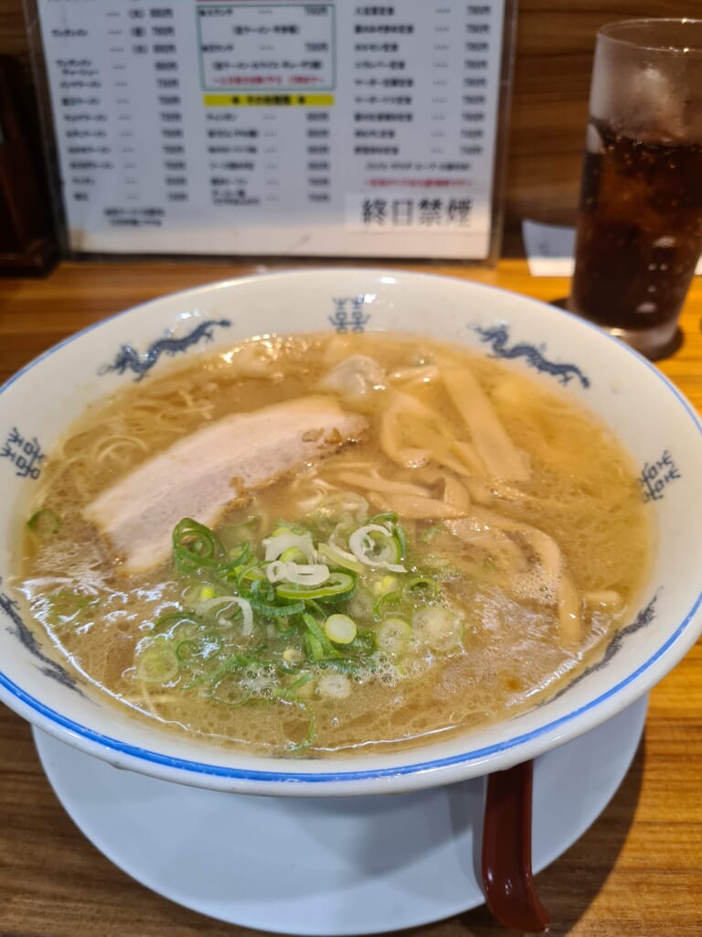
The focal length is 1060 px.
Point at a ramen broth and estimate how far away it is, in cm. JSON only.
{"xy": [381, 540], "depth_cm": 30.7}
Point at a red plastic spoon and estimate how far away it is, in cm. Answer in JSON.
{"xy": [512, 851], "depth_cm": 25.1}
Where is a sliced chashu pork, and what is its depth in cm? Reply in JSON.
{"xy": [216, 472], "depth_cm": 34.4}
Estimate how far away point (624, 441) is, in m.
0.338
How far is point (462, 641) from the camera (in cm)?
28.5
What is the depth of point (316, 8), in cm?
43.5
